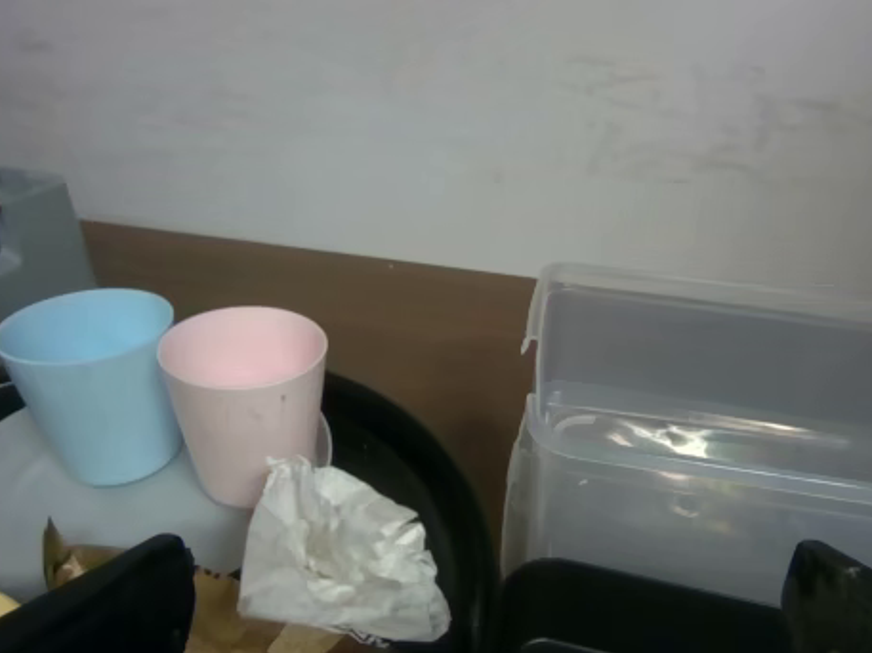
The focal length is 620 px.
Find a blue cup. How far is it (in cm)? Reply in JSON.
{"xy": [77, 342], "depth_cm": 32.3}
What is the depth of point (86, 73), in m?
0.60
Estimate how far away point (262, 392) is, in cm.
26.8
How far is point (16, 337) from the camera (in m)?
0.29
